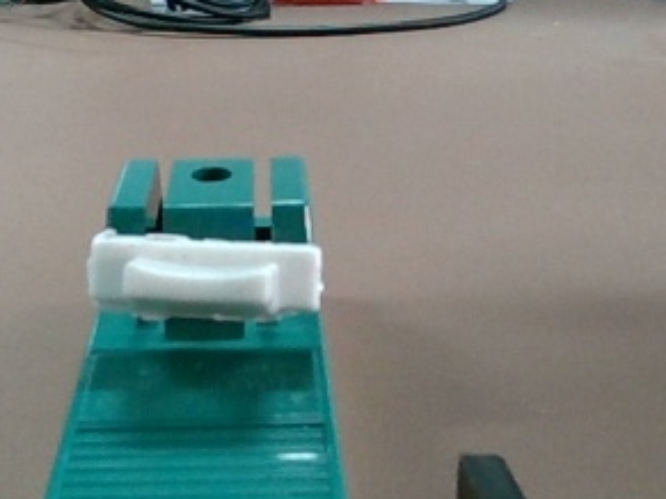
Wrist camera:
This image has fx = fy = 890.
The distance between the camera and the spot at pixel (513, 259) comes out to 264 millimetres.
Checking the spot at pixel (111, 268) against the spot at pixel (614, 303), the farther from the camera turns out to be the spot at pixel (614, 303).
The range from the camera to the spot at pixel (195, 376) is 153 millimetres.
